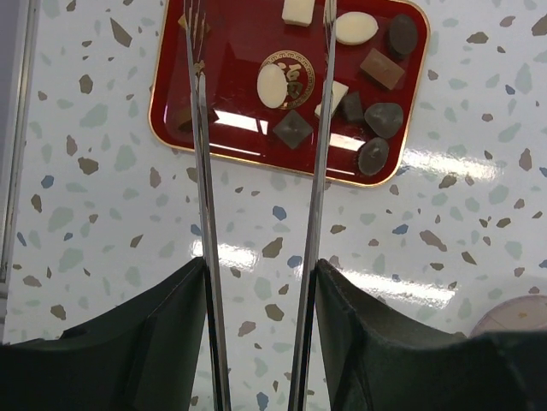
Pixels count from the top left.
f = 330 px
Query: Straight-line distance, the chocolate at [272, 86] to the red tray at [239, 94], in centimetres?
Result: 3.9 cm
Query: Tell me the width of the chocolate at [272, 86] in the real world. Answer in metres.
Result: 0.026 m
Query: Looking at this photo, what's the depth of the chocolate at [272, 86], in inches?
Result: 11.9 in
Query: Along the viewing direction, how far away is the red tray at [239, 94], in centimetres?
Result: 32.4 cm
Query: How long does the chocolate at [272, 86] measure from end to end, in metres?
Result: 0.040 m
